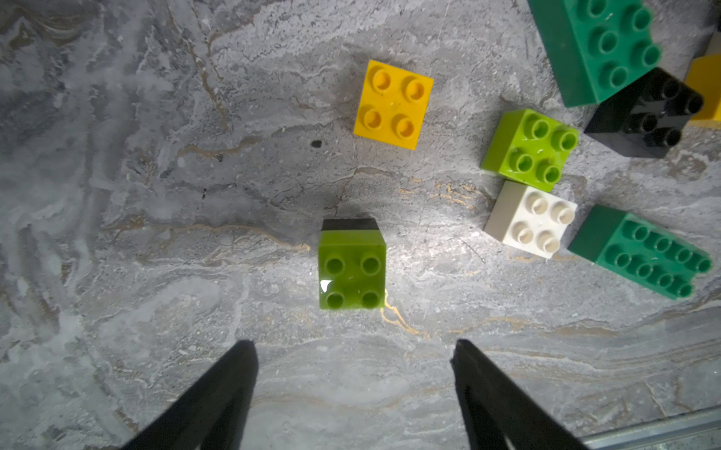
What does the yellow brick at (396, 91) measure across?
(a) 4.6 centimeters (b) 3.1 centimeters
b
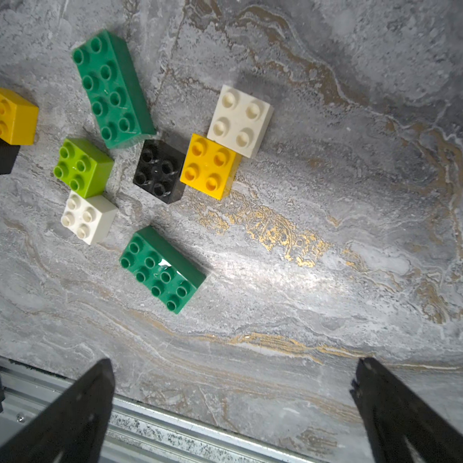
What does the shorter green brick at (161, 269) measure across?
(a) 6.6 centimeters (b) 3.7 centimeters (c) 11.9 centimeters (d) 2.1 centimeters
b
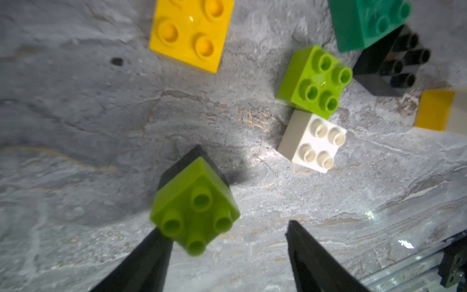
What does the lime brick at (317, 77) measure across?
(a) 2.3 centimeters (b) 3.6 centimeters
b
